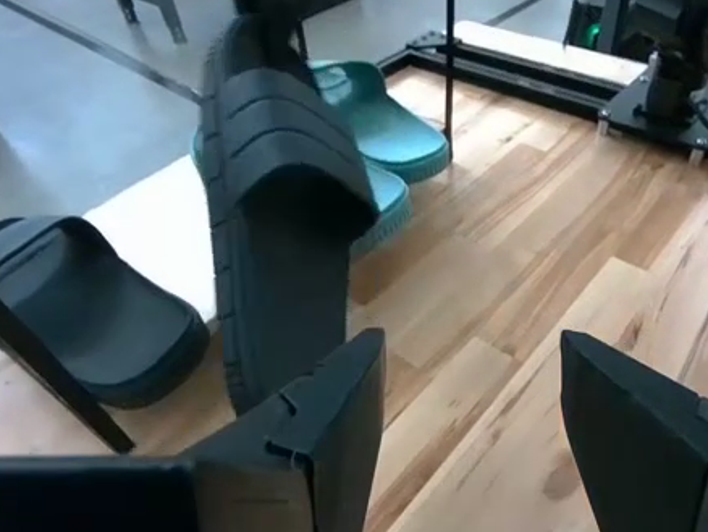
With col = 1 - int(2 * x / width), which index would the black slide at (123, 332) get, column 1 or column 0?

Column 1

Which border of the frame, right or left, lies furthest from the black slide at (123, 332)?

Right

